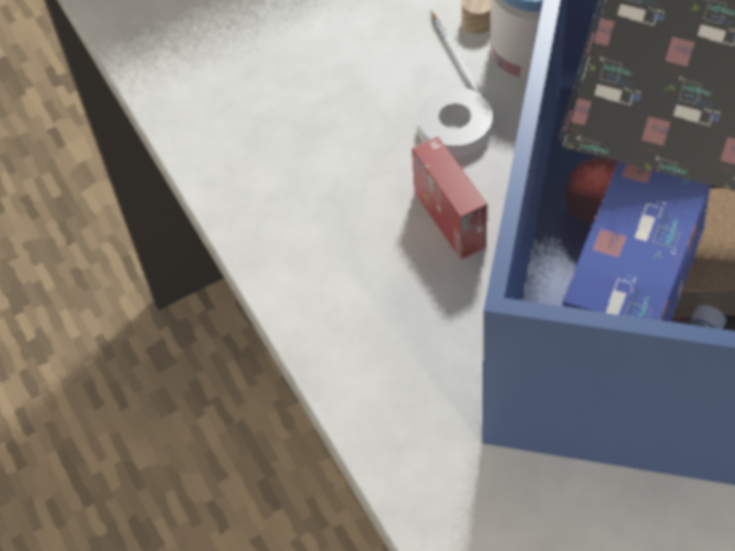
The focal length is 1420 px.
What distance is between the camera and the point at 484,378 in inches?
43.61

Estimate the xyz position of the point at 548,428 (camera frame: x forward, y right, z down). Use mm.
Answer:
(1157, 147, 125)

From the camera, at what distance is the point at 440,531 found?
3.828 feet

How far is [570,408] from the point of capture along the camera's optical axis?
1.120 m

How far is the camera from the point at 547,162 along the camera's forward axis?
135.4 cm

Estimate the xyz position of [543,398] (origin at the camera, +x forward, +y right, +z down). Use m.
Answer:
(1.115, 0.138, 0.097)

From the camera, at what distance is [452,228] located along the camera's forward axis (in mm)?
1285

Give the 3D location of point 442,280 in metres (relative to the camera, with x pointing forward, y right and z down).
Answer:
(1.297, 0.069, 0.005)

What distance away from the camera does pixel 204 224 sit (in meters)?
1.347

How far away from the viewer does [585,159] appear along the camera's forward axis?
1.357 metres

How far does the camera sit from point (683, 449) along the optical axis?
113.8 centimetres

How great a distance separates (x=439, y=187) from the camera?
1.268 meters
